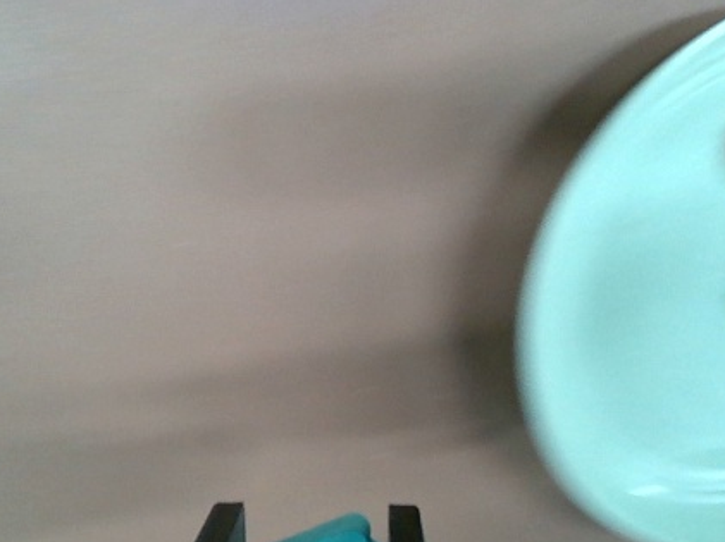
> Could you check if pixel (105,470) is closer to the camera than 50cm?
Yes
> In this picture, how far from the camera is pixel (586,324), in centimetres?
Around 22.6cm
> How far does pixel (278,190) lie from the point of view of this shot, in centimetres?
Around 21.1cm
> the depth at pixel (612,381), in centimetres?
Around 23.5cm
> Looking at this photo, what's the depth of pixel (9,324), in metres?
Around 0.214m
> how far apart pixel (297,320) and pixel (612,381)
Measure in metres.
Around 0.114m
